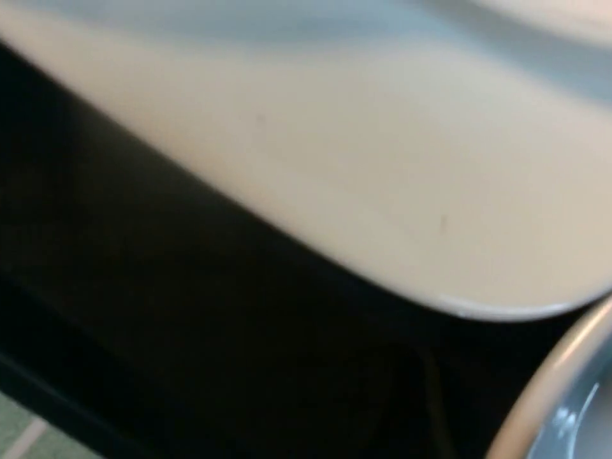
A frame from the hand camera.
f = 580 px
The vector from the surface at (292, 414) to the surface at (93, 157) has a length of 2.4 inches.
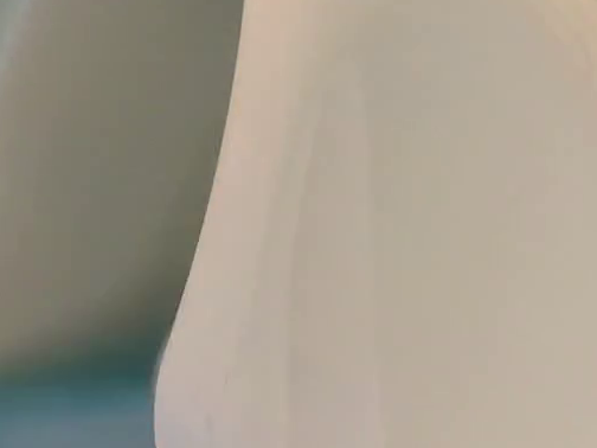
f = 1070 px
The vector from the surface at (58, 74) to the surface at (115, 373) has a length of 6.8 inches.
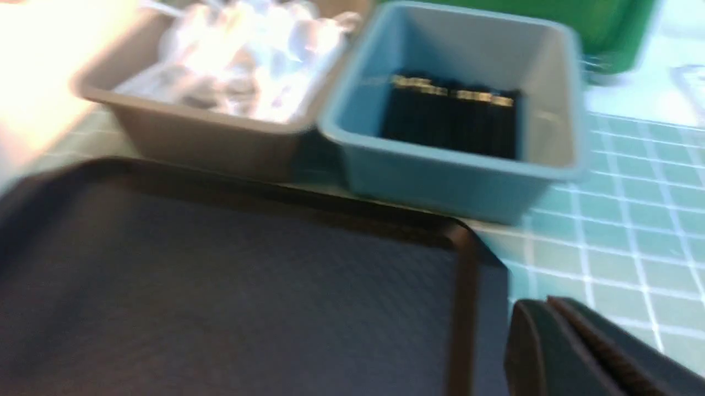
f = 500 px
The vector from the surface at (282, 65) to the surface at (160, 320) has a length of 10.3 inches.
